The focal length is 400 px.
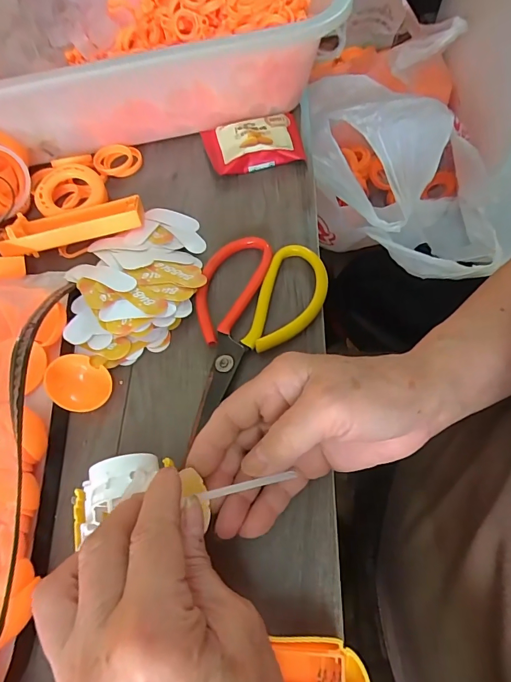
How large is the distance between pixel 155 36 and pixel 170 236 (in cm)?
24.2

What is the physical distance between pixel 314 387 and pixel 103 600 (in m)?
0.118

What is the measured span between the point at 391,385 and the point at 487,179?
0.527 meters

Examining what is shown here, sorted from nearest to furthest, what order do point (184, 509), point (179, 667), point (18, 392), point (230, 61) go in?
point (179, 667), point (184, 509), point (18, 392), point (230, 61)

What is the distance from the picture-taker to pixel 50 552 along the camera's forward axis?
0.749 feet

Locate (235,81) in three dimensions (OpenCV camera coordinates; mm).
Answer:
(-16, -211, 330)

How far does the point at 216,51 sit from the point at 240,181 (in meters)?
0.097

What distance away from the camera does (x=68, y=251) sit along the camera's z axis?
0.328 m

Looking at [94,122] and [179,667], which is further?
[94,122]

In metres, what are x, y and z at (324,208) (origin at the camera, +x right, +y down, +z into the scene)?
(0.091, -0.176, 0.538)

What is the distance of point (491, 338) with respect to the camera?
8.70 inches

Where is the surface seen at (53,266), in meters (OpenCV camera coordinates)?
(-0.161, -0.059, 0.323)

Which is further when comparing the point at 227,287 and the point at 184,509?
the point at 227,287

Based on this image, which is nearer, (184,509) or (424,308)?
(184,509)

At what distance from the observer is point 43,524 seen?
236mm

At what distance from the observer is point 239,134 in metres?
0.360

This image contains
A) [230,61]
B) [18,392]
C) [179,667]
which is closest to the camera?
[179,667]

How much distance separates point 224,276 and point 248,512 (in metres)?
0.172

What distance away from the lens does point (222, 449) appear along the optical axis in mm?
220

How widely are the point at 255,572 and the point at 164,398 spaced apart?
115 millimetres

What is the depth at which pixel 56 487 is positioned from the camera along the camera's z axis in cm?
24.9

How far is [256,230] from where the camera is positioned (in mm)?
322

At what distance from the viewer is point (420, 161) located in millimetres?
466
